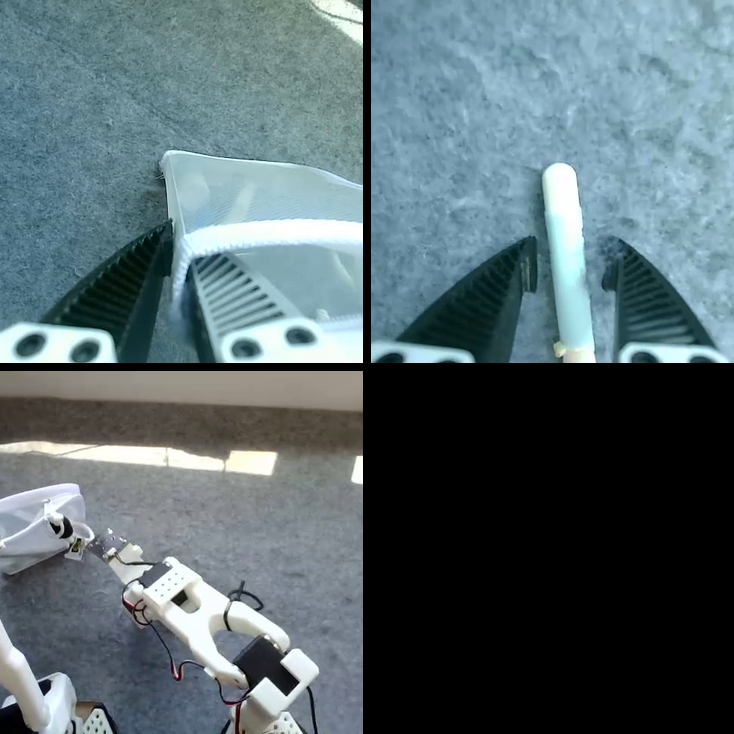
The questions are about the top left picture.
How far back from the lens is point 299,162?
30.8 cm.

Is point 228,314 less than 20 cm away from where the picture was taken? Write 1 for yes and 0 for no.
1

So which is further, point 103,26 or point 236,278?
Point 103,26.

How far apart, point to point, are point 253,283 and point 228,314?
1.4 cm.

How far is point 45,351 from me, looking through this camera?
7.1 cm.

